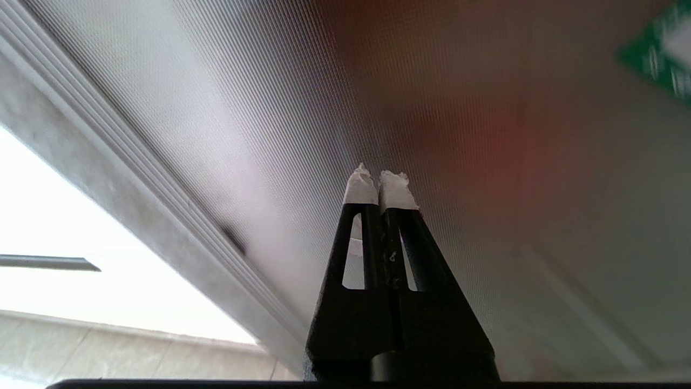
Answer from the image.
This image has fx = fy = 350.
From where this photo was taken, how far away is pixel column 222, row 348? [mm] approx. 1507 millimeters
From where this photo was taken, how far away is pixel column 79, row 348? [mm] approx. 1771 millimeters
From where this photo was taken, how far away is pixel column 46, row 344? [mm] approx. 1839 millimeters
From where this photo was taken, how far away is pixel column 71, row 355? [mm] approx. 1763 millimeters
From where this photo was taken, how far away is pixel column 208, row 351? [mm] approx. 1522 millimeters
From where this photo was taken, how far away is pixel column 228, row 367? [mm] approx. 1451 millimeters
